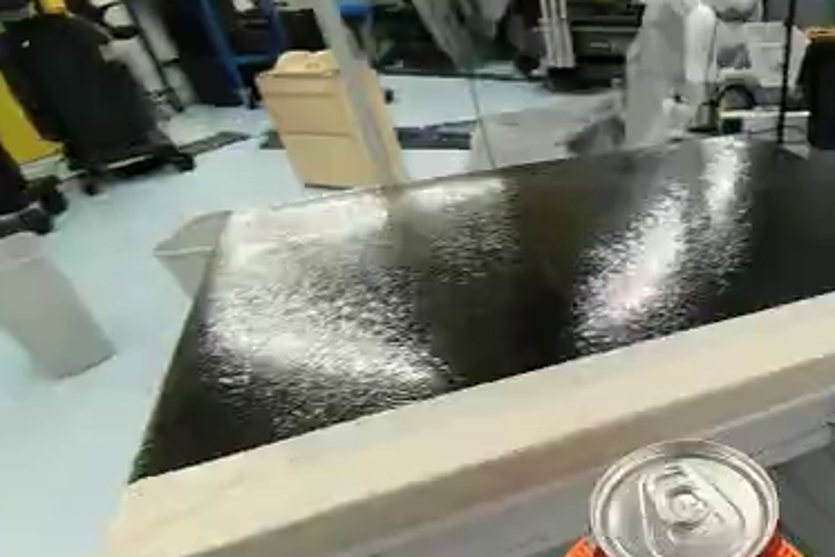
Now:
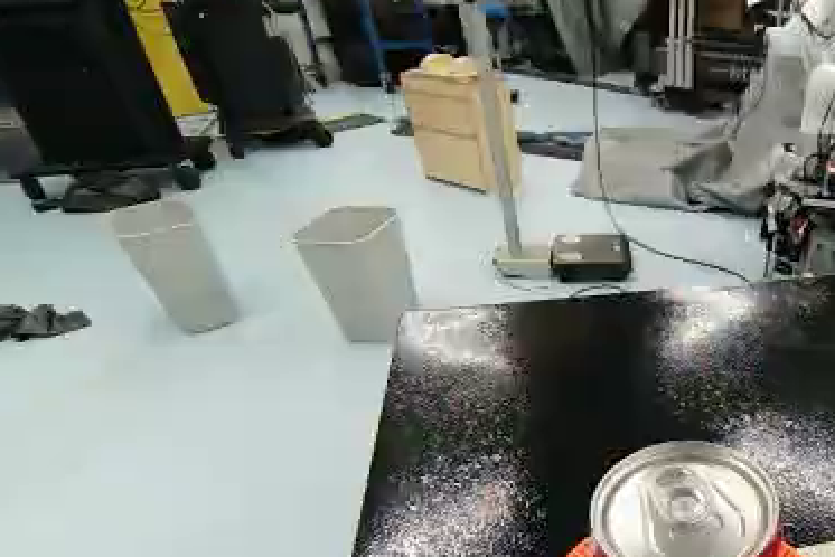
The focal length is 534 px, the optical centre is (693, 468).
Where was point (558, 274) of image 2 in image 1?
hidden
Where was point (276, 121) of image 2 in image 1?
[128, 151]
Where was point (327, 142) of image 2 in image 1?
[189, 166]
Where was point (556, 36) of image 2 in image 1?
[424, 31]
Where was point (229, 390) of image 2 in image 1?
[110, 426]
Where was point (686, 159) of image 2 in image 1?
[579, 134]
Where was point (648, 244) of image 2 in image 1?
hidden
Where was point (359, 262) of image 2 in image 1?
hidden
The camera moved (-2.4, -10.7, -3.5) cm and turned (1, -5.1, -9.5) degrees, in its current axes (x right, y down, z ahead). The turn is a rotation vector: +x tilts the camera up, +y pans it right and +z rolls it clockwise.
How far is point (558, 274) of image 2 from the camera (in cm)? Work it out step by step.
In image 1: hidden, so can't triangulate
Depth by eye ≈ 237.2 cm
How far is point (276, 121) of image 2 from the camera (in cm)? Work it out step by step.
In image 1: (128, 151)
Lens distortion: too large to triangulate
Depth by eye ≈ 357.4 cm
